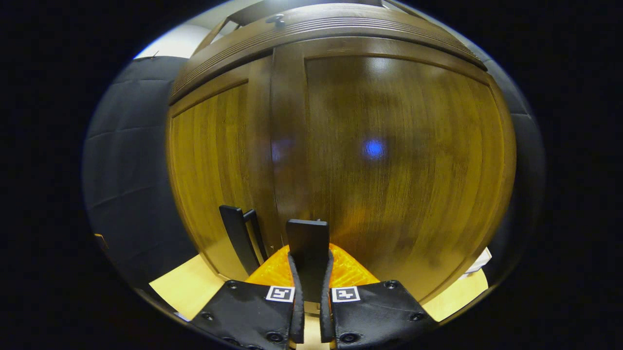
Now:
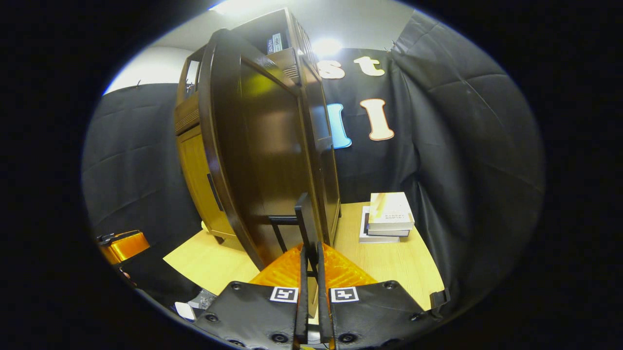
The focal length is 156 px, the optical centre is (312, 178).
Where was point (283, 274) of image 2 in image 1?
on the gripper
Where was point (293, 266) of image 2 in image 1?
on the gripper
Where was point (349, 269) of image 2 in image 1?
on the gripper
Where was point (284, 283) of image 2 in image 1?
on the gripper
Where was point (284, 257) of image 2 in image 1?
on the gripper
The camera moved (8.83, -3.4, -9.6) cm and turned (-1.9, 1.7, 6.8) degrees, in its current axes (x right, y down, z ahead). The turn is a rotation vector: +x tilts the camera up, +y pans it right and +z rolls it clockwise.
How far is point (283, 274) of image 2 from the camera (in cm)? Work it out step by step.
Same point in image 1: it moves with the camera, so can't triangulate
Depth ≈ 8.2 cm
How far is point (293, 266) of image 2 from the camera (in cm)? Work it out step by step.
Same point in image 1: it moves with the camera, so can't triangulate
Depth ≈ 9.4 cm
